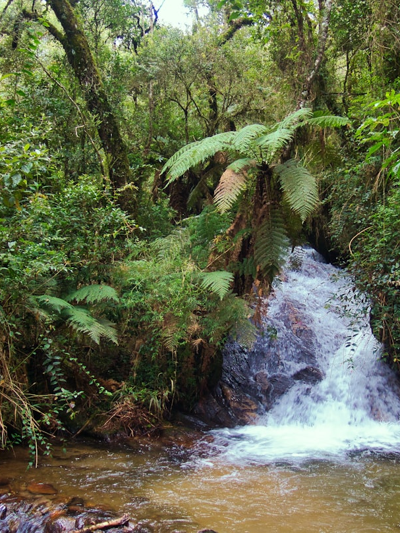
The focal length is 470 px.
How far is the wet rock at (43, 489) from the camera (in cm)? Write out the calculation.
Opposite edges: (27, 486), (57, 491)
Physical span ≈ 28.7 cm
Apparent span = √((57 - 27)² + (491 - 486)²) = 30 px
Depth = focal length · physical span / apparent span = 470 · 28.7 / 30 = 449.6 cm
